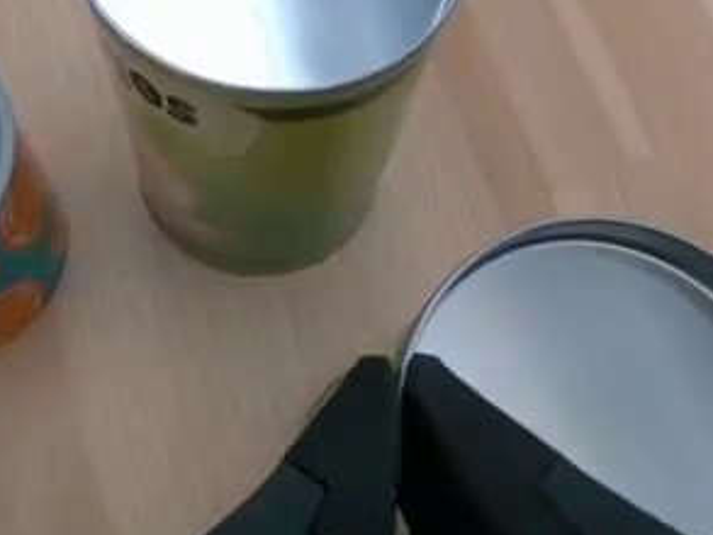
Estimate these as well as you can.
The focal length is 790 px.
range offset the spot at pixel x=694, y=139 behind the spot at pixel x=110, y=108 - 7.6 cm
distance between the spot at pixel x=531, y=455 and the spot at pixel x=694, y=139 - 25.7 cm
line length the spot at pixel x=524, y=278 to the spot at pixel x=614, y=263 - 1.7 cm
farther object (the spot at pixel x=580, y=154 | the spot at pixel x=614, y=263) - The spot at pixel x=580, y=154
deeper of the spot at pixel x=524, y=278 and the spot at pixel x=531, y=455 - The spot at pixel x=524, y=278
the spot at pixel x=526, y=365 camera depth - 13.0 cm
